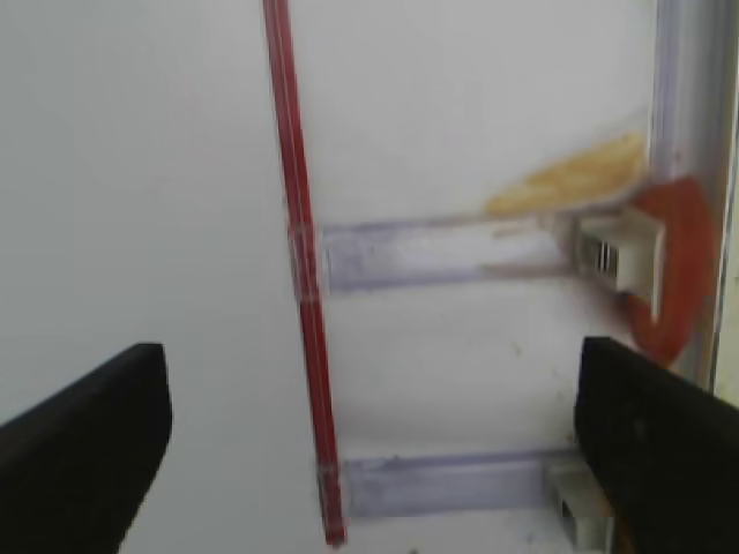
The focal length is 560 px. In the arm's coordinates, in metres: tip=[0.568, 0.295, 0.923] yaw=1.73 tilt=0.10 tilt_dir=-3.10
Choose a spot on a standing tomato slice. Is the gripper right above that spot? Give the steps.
Standing tomato slice: pixel (676, 267)
Going straight down, the gripper lands at: (366, 222)
Offset right in the image: about 0.121 m
Offset up in the image: about -0.008 m
Image right, in the arm's axes = (cos(yaw), sin(yaw)) = (cos(1.73), sin(1.73)) = (-0.159, 0.987)
Image up, in the arm's axes = (-sin(yaw), cos(yaw)) = (-0.987, -0.159)
Move = offset right * image right + offset up * image up = 0.121 * (-0.159, 0.987) + (-0.008) * (-0.987, -0.159) = (-0.011, 0.121) m
New position = tip + move = (0.568, 0.295) + (-0.011, 0.121) = (0.557, 0.416) m
Distance to move = sqrt((-0.011)^2 + 0.121^2) = 0.121 m
Lined up (within 0.02 m)? 0.121 >= 0.02, so no
